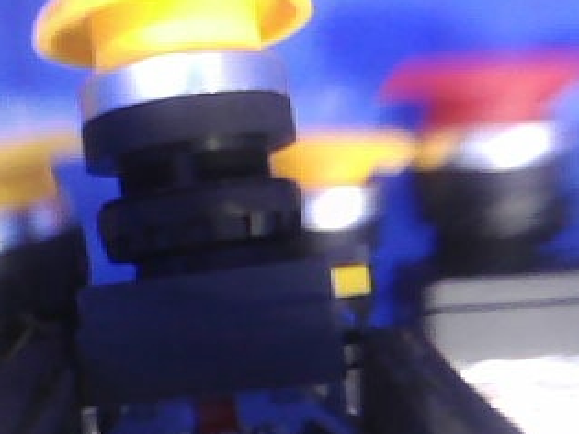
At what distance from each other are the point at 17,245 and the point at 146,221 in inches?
2.05

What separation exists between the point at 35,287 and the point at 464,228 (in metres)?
0.079

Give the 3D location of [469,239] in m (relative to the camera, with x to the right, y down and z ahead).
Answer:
(0.034, 0.004, 0.173)

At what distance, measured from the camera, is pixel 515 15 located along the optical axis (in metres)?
0.203

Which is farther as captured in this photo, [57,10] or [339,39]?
[339,39]

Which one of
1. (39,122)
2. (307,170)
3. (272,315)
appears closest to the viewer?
(272,315)

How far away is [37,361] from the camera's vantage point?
0.333 ft

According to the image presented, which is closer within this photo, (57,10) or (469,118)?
(57,10)

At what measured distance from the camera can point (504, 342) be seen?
174 mm

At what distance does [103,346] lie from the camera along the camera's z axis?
4.16 inches

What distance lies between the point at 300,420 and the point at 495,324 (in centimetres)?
7.6

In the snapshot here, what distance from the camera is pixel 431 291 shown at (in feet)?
0.566

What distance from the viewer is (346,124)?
0.198m

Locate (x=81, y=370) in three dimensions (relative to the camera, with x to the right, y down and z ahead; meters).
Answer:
(-0.024, 0.018, 0.103)

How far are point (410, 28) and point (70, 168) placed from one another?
3.17 inches

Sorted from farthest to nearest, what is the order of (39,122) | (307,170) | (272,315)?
(39,122)
(307,170)
(272,315)

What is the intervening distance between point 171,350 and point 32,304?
5.9 centimetres

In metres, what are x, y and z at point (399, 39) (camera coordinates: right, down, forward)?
(0.024, -0.039, 0.199)

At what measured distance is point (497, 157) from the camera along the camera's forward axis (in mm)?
170

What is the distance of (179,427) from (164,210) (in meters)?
0.026

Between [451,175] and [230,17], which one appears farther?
[451,175]

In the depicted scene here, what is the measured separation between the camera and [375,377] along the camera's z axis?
0.343ft

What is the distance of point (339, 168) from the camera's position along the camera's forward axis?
0.532 feet
